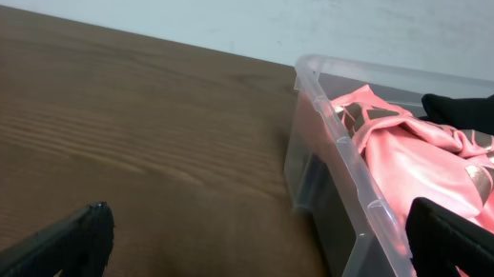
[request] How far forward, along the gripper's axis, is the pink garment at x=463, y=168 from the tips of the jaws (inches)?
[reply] ~2.6 inches
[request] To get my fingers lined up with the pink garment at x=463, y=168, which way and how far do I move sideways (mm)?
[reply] Right 114 millimeters
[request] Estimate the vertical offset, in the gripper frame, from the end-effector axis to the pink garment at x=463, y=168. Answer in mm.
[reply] Down 32 millimeters
